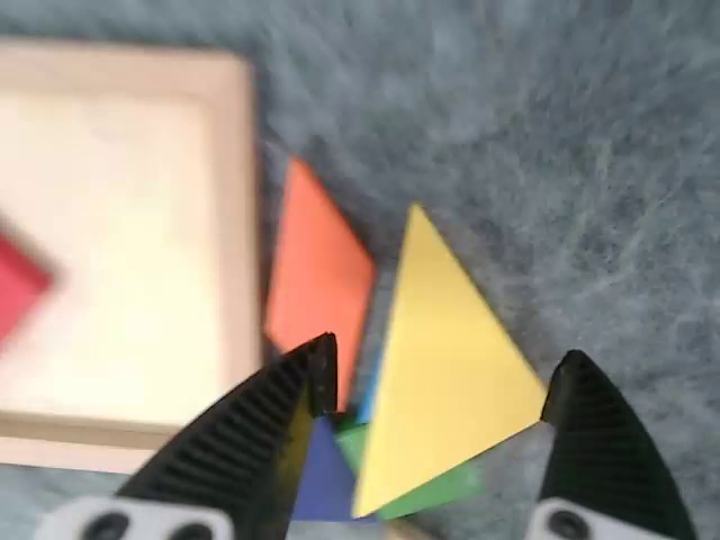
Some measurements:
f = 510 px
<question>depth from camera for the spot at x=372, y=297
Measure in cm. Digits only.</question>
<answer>14.7</answer>
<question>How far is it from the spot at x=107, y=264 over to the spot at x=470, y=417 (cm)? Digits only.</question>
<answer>11.2</answer>
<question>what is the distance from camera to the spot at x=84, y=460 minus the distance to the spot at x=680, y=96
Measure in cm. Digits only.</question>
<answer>3.8</answer>
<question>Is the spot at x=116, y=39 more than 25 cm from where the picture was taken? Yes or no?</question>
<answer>No</answer>
